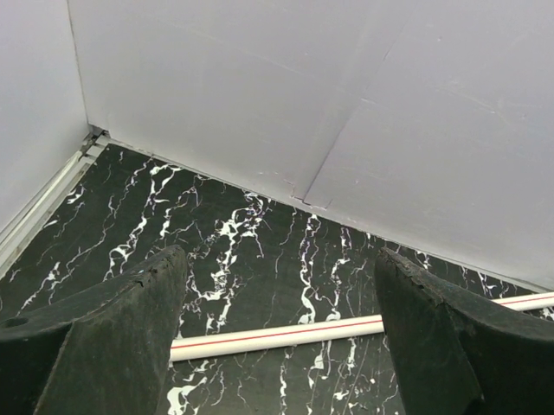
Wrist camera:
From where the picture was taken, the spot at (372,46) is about 45.0 cm away.
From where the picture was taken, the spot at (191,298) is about 51.1 cm away.
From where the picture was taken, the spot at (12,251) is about 49.0 cm away.
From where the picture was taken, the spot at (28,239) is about 50.5 cm away.
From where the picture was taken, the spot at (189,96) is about 56.2 cm away.
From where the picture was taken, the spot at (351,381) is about 49.9 cm away.
